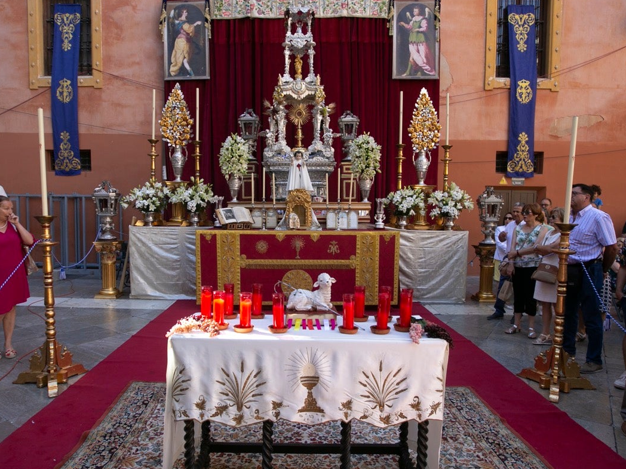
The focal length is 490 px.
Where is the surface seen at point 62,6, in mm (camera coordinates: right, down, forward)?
(-5112, -4651, 9971)

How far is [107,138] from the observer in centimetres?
1001

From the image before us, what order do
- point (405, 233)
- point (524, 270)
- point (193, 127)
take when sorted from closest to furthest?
1. point (524, 270)
2. point (405, 233)
3. point (193, 127)

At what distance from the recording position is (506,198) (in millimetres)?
10278

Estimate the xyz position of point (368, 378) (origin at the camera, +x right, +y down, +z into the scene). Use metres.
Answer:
(0.28, 0.72, 2.47)

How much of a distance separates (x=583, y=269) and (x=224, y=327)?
3678mm

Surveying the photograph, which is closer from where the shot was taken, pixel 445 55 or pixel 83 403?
pixel 83 403

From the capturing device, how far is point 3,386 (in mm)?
4149

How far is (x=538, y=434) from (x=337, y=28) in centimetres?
822

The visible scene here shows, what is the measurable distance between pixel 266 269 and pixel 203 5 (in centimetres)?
583

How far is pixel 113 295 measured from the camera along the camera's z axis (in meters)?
7.58

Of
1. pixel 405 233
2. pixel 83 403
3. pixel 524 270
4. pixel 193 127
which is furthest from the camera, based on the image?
pixel 193 127

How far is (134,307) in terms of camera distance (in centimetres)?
702

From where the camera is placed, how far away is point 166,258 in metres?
7.58

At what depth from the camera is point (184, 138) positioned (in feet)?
26.9

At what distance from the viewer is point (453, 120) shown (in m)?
10.0

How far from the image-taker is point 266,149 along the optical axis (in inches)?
310

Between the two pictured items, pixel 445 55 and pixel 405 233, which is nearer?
pixel 405 233

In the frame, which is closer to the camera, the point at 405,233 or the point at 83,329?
the point at 83,329

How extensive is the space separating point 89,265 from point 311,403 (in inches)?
344

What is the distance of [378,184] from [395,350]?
7416 mm

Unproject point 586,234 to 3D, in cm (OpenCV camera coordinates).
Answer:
(261, 1, 476)

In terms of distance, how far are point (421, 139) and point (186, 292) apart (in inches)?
182
